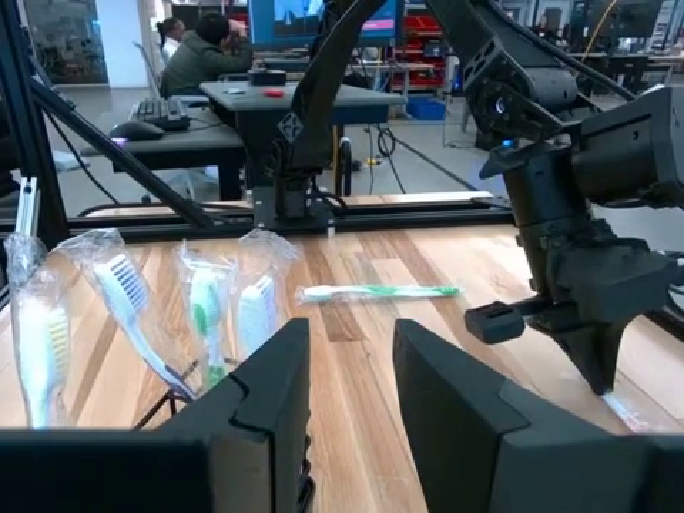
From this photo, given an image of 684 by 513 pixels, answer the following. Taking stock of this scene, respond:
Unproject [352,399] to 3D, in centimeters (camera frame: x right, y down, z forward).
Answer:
(0.8, 12.4, 40.1)

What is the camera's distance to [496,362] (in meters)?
0.46

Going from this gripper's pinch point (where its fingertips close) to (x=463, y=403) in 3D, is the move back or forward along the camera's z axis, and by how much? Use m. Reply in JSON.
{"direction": "back", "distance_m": 0.042}

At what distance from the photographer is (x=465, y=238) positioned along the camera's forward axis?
2.402ft

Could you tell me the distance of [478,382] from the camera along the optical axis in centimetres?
7.4

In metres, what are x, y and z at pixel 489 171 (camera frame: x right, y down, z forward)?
(0.124, -0.072, 0.402)

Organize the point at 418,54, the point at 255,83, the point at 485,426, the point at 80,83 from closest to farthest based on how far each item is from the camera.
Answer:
1. the point at 485,426
2. the point at 255,83
3. the point at 80,83
4. the point at 418,54

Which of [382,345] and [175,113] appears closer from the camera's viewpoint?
[382,345]

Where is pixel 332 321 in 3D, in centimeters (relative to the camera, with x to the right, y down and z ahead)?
(-1.1, 7.1, 50.9)

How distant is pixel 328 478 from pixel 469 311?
18.1 cm

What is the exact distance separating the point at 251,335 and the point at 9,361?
0.38m

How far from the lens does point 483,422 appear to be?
6.2 centimetres

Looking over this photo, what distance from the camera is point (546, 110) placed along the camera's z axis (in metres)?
0.37

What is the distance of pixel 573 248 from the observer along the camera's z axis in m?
0.37

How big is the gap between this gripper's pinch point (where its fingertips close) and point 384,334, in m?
0.39

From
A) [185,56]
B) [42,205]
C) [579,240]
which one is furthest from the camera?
[185,56]

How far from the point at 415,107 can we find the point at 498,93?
5.48 metres

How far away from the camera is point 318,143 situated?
26.13 inches

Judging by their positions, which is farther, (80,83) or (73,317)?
(80,83)

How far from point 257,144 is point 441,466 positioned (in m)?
1.09

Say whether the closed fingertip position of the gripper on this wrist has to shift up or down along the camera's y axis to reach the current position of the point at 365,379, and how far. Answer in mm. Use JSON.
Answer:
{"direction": "down", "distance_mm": 94}

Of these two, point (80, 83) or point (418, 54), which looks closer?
point (80, 83)

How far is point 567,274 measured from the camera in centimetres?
36.5

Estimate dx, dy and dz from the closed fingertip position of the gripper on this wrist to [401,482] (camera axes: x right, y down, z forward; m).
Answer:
(0.039, 0.140, 0.218)

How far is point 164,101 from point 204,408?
1.51m

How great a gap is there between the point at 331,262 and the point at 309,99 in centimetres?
22.2

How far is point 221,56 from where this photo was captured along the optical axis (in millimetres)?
2874
